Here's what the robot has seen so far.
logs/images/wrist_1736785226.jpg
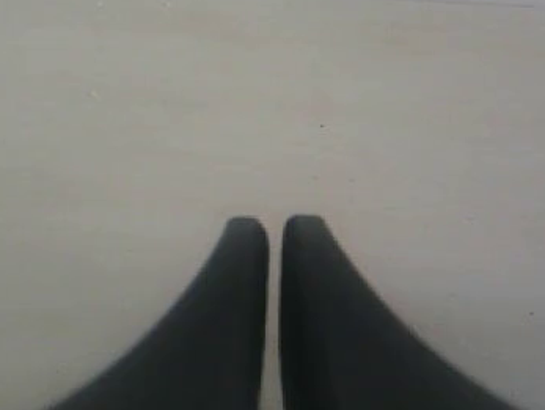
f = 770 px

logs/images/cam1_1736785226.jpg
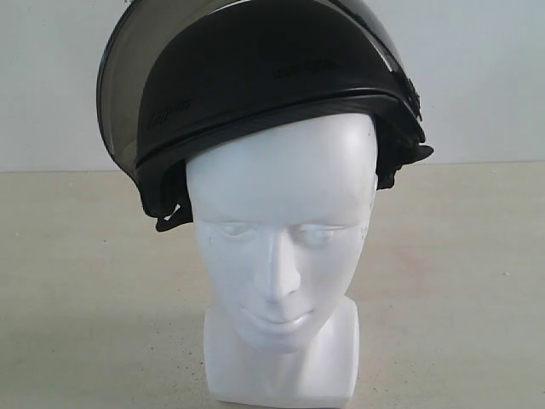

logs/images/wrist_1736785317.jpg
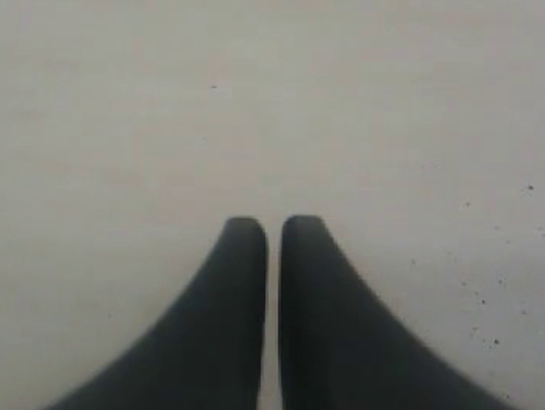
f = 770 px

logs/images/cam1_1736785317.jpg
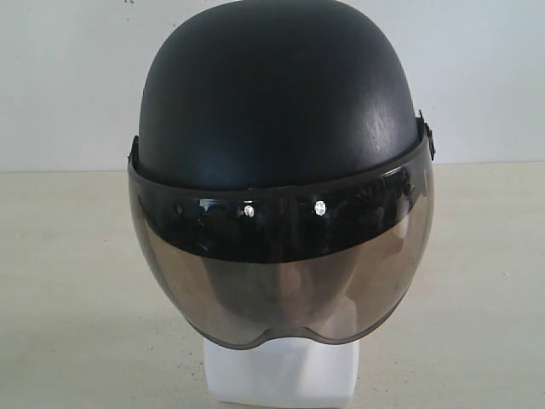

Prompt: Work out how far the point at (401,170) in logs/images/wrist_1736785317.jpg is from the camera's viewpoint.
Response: 45cm

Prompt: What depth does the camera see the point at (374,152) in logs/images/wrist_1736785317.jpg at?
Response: 46cm

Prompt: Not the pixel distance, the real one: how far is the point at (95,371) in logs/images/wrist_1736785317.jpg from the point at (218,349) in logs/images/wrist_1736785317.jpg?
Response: 26cm

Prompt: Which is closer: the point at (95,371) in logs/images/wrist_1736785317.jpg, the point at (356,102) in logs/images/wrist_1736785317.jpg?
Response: The point at (95,371) in logs/images/wrist_1736785317.jpg

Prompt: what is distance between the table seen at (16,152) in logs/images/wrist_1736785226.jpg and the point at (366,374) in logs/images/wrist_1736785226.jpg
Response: 43cm

